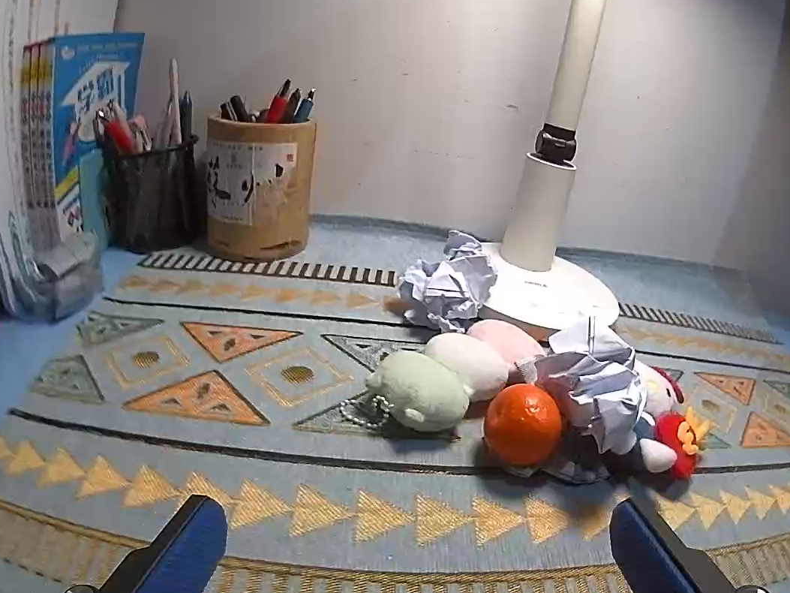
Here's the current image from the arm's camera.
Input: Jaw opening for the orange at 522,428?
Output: roughly 36 millimeters
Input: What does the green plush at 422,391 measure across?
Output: roughly 50 millimeters
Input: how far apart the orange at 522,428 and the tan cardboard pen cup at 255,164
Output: roughly 280 millimeters
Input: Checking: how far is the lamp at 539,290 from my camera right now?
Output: roughly 371 millimeters
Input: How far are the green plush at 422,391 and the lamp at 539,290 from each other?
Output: roughly 191 millimeters
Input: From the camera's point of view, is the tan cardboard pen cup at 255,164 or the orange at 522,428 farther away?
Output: the tan cardboard pen cup
